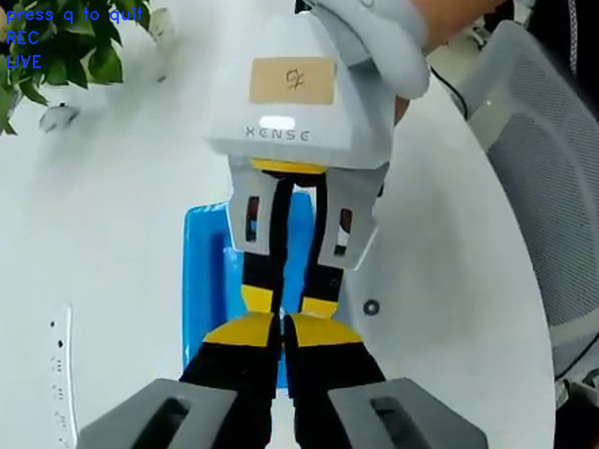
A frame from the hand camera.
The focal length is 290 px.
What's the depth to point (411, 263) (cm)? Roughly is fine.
approx. 28 cm

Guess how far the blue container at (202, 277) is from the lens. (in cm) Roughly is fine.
approx. 26 cm

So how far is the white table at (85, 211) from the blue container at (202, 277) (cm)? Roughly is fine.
approx. 24 cm

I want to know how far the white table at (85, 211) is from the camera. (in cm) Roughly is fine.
approx. 34 cm

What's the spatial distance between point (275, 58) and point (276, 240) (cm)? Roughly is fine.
approx. 11 cm

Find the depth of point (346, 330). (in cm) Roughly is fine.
approx. 10 cm

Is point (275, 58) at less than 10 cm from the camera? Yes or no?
yes

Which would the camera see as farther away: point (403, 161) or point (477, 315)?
point (403, 161)

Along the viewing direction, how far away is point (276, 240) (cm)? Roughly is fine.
approx. 17 cm

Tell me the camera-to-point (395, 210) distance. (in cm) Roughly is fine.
approx. 30 cm

